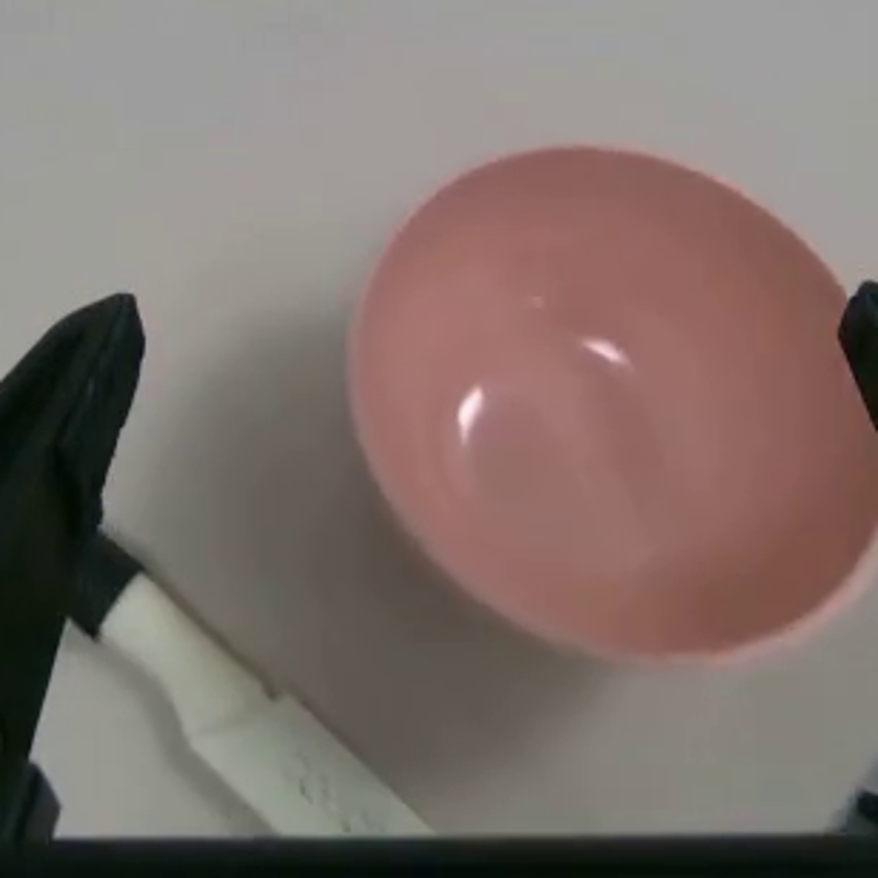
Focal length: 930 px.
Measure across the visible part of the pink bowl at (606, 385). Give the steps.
Physical size ≈ 15.0 cm
Edges: (548, 150), (674, 656)
Size in the image = √((674 − 548)² + (656 − 150)²) = 521 px
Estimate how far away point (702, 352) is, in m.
0.303
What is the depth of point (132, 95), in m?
0.361
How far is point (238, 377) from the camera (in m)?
0.315
